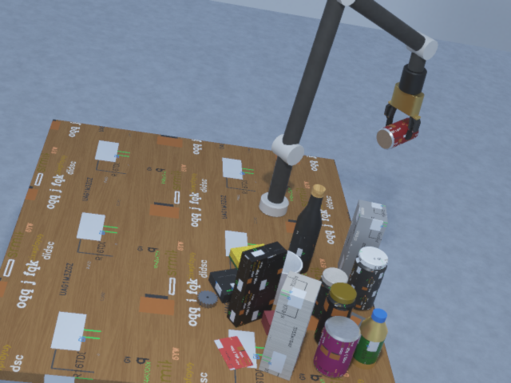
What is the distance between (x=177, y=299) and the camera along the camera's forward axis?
5.467ft

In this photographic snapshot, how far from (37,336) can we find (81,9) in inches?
161.81

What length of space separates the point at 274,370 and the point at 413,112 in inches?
36.84

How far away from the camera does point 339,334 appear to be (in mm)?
1510

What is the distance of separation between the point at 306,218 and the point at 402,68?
3.984 m

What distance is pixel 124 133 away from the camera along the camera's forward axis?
2.214 metres

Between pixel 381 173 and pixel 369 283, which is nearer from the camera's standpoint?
pixel 369 283

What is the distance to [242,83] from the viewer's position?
4.751 meters

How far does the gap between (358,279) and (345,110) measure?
3.103 m

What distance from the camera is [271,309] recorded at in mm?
1701

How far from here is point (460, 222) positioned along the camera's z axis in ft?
12.722

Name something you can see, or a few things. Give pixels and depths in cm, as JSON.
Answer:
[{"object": "box", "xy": [289, 325], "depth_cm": 145.9}]

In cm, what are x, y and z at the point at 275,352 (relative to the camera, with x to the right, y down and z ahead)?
(3.9, 31.9, 150.4)

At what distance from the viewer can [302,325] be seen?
57.14 inches

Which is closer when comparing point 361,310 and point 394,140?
point 361,310

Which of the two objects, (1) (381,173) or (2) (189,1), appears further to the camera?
(2) (189,1)

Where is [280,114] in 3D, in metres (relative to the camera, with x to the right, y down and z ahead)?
(0.149, -0.457, 4.495)

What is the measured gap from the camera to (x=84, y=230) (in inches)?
70.93
